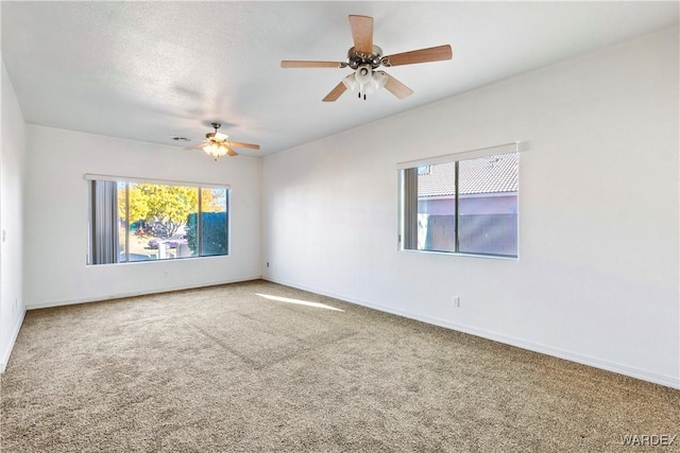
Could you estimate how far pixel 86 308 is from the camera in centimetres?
488

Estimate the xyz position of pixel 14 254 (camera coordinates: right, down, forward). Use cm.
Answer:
(-358, 30, 372)

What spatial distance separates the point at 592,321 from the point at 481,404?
1.38m

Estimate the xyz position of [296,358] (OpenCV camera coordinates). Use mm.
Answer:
(-394, 1206, 3094)

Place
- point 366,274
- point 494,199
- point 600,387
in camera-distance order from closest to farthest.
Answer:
point 600,387, point 494,199, point 366,274

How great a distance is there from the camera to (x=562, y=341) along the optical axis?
305cm

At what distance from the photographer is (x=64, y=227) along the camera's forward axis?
507cm

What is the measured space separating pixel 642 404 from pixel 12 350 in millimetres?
5273

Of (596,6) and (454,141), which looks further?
(454,141)

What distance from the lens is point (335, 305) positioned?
5.03m

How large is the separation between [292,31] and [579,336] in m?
3.46

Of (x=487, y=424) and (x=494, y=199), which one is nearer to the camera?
(x=487, y=424)

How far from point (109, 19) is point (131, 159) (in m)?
3.86

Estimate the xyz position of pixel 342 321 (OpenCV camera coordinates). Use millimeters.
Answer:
(33, 1186, 4191)

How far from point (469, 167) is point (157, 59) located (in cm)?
324

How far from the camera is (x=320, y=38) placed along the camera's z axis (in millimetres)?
2590

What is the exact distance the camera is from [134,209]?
5824 millimetres

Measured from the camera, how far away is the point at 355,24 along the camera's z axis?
78.4 inches

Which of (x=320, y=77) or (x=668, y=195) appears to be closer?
(x=668, y=195)

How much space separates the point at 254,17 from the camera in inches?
91.2

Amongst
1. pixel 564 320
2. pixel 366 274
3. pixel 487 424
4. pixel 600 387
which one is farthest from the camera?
pixel 366 274

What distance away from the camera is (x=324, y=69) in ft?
10.2

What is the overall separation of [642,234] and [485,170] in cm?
147
